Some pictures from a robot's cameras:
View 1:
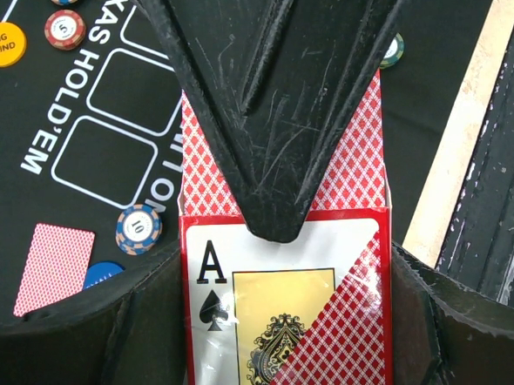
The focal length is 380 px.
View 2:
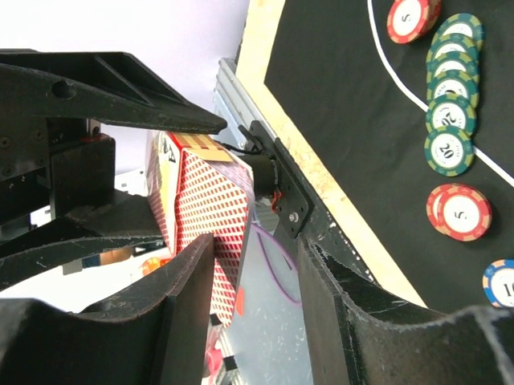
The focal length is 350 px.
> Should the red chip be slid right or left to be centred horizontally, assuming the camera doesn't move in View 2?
left
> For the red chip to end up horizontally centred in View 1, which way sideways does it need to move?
right
